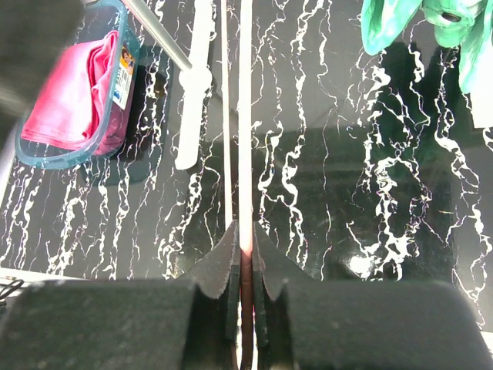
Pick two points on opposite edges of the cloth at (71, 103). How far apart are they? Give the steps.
Real size ≈ 24.8 cm
Opposite edges: (52, 144), (104, 36)
Size in pixels = sqrt((104 - 52)^2 + (144 - 36)^2) = 120 px
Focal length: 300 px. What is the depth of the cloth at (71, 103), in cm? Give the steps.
Depth = focal length * real size / size in pixels = 300 * 24.8 / 120 = 62.0 cm
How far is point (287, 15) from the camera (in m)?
0.557
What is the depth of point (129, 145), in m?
0.617
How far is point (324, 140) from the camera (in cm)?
46.8
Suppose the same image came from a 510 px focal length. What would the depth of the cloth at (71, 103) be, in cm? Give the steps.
Depth = focal length * real size / size in pixels = 510 * 24.8 / 120 = 105.4 cm
